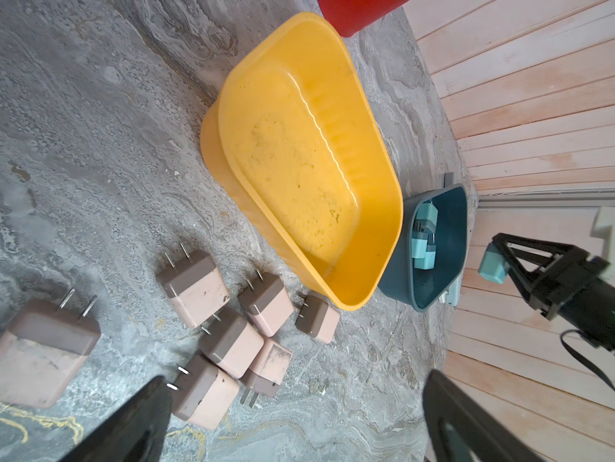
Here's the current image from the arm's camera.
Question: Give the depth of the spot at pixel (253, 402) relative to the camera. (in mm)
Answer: 248 mm

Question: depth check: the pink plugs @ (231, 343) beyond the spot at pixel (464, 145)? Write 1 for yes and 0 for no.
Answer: 0

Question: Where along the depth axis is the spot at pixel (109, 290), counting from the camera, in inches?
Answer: 7.0 in

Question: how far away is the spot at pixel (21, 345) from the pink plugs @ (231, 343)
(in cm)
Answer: 12.7 cm

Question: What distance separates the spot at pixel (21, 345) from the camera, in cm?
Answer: 12.9 cm

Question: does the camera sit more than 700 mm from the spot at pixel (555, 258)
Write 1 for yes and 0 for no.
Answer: 0

